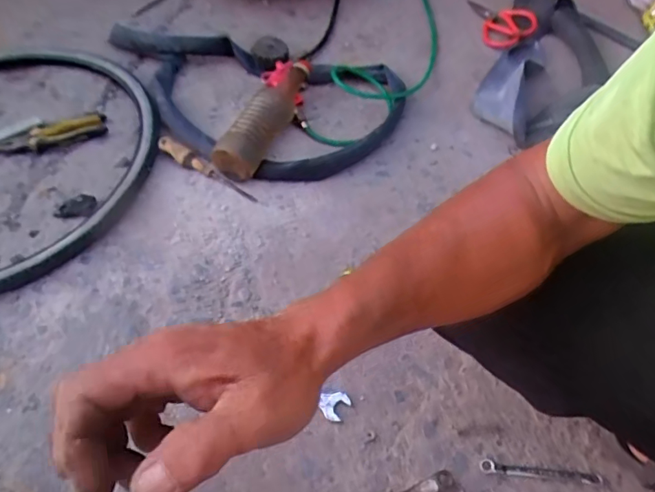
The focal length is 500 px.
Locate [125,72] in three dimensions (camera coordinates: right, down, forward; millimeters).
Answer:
(-418, -359, 1043)

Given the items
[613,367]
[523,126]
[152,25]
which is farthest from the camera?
[152,25]

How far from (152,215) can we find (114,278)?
125 mm

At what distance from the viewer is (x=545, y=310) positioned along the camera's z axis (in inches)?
16.66

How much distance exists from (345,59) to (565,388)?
2.835 feet

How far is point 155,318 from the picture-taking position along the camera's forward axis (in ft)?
2.372

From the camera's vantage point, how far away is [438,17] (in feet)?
3.634

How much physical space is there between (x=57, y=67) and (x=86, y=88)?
0.076 metres

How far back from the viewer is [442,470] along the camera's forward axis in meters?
0.593

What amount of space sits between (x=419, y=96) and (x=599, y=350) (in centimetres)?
66.2

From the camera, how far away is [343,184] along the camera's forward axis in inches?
33.82

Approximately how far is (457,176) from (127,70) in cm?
70.6

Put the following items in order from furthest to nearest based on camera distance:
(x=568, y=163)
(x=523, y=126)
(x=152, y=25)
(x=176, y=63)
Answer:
(x=152, y=25)
(x=176, y=63)
(x=523, y=126)
(x=568, y=163)

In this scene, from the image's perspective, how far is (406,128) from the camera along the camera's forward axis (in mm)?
933

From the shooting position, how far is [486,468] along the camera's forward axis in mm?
594

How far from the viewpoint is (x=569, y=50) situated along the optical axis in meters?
1.061

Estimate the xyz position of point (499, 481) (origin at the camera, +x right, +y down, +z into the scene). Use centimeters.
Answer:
(20.4, 27.9, 58.7)

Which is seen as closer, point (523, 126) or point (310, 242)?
point (310, 242)

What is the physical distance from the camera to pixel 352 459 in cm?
62.2

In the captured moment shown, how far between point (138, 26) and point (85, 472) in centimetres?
113.2

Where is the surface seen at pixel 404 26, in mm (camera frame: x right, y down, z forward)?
(182, -520, 1191)

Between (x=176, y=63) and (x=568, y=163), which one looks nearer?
(x=568, y=163)

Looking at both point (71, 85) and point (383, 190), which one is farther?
point (71, 85)
